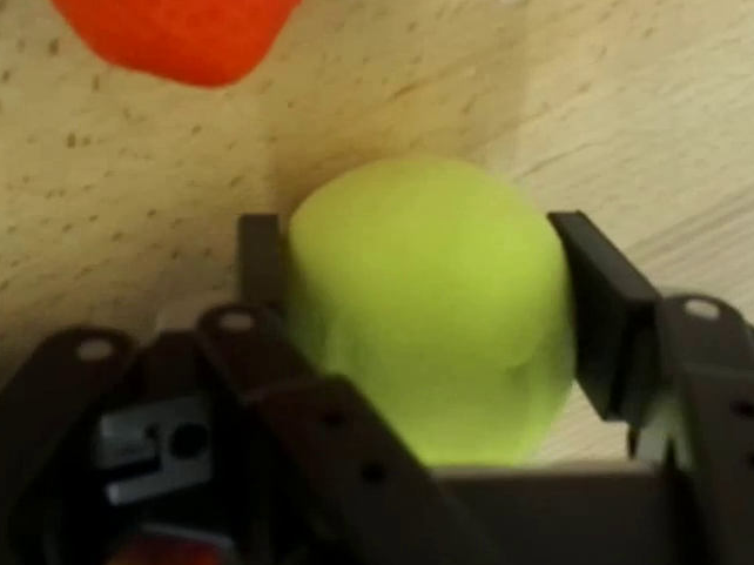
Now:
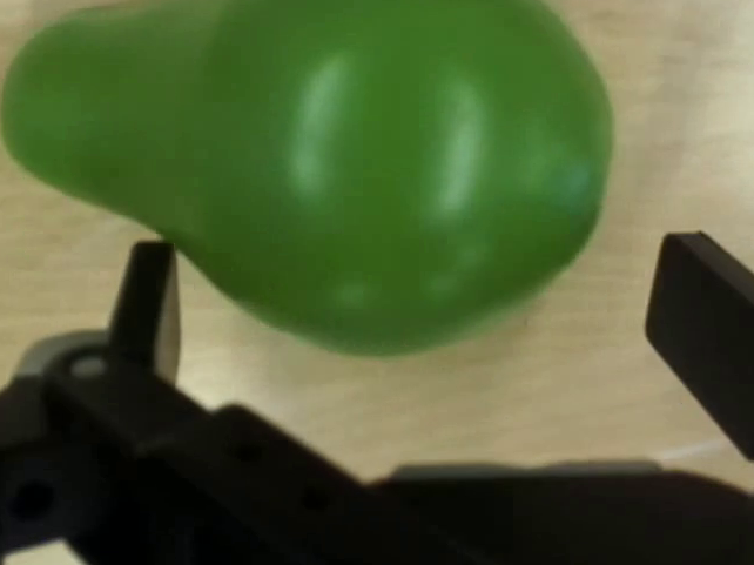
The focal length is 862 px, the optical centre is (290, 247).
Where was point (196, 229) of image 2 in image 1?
moved
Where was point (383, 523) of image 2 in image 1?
on the gripper
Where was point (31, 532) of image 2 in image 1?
on the gripper
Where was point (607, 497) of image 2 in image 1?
on the gripper
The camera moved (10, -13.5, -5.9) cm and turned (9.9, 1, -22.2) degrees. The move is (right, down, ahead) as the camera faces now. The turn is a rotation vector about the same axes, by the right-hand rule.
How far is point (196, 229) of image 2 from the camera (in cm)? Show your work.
In image 1: it moved, so can't triangulate
Depth by eye: about 13.4 cm
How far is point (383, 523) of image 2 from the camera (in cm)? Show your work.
In image 1: it moves with the camera, so can't triangulate
Depth by eye: about 7.8 cm
